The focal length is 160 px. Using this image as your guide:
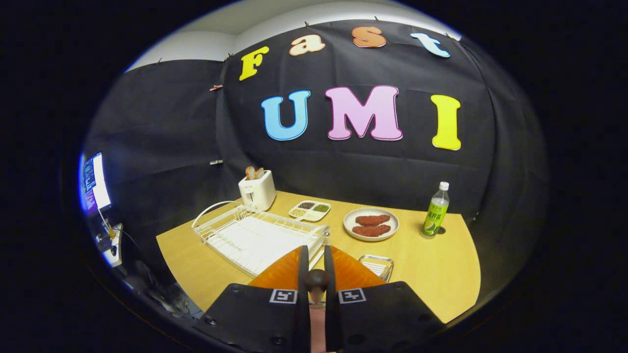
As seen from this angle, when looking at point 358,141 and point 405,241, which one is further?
point 358,141

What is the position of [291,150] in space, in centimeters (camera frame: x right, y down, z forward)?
(-13.6, -19.3, 80.1)

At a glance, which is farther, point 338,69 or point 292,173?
point 292,173

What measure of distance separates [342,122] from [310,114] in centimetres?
16.4

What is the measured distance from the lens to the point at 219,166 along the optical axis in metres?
1.01

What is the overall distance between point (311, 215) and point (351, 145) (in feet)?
1.25

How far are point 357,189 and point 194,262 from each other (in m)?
0.75

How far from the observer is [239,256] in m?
0.38

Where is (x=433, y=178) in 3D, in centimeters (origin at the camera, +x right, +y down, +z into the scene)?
(51.9, -2.2, 58.9)

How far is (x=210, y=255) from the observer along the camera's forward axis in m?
0.37

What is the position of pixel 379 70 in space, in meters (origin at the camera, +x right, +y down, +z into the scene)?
(0.274, -0.581, 0.509)

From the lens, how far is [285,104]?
72.5cm

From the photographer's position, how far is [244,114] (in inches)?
33.38

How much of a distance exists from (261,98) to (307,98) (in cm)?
30.9

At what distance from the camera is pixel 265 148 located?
866mm

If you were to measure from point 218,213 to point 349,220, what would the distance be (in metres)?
0.61

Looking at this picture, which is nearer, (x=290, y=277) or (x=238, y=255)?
(x=290, y=277)

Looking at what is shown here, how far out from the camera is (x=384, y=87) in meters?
0.53

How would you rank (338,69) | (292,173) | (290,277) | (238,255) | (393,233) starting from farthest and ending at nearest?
1. (292,173)
2. (338,69)
3. (393,233)
4. (238,255)
5. (290,277)

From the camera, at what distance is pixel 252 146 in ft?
2.95

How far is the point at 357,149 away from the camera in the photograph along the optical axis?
67.5cm

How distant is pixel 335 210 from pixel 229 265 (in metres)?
0.46

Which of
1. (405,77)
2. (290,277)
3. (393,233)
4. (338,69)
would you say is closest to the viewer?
(290,277)
